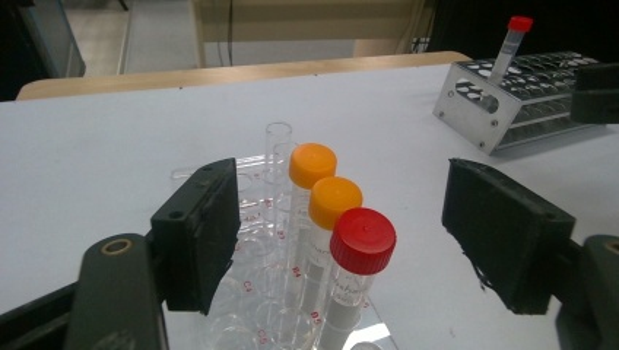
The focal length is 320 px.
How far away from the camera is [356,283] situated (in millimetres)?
109

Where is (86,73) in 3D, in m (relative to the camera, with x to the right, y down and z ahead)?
(-1.309, -0.599, 1.851)

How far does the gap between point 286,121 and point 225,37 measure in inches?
50.60

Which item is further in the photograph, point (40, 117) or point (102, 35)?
point (102, 35)

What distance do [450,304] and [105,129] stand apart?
0.367m

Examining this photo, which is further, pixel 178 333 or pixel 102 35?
pixel 102 35

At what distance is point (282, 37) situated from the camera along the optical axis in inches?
62.26

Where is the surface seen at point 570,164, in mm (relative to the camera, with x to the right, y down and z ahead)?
(313, -13, 377)

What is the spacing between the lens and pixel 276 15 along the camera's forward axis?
150.8cm

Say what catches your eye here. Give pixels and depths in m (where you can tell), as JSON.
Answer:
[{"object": "uncapped clear tube", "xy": [279, 143]}, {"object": "clear plastic rack", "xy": [244, 219]}, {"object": "red-capped tube", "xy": [362, 241], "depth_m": 0.101}]

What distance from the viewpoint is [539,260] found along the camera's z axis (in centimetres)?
7.0

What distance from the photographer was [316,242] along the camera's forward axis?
0.435 ft

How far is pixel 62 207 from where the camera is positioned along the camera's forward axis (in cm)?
25.5

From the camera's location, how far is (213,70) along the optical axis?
1.700ft

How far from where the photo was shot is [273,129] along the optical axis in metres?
0.182

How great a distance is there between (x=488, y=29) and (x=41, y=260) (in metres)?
1.534

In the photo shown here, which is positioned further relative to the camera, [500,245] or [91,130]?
[91,130]

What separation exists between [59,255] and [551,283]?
10.99 inches
